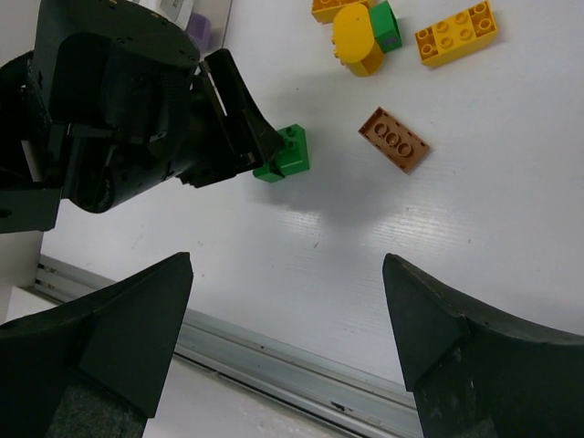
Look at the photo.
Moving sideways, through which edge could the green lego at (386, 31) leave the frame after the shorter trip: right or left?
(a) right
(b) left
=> (a) right
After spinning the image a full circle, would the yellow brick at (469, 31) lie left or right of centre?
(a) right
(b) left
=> (a) right
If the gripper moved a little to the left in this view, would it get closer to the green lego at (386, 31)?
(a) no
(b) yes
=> (a) no
